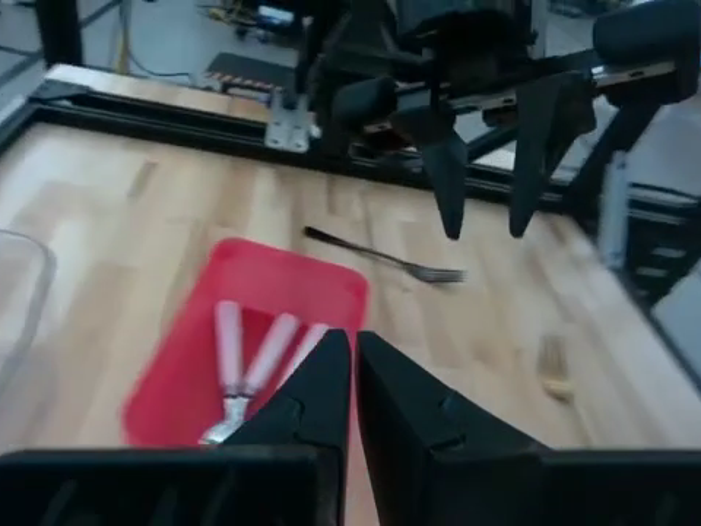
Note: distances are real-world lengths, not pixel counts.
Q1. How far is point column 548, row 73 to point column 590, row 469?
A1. approximately 0.256 metres

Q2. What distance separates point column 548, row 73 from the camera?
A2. approximately 0.251 metres

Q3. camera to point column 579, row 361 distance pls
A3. approximately 0.473 metres

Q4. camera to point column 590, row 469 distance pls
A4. approximately 0.036 metres

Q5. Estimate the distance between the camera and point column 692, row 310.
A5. approximately 2.147 metres

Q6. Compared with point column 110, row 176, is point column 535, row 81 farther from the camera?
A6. no

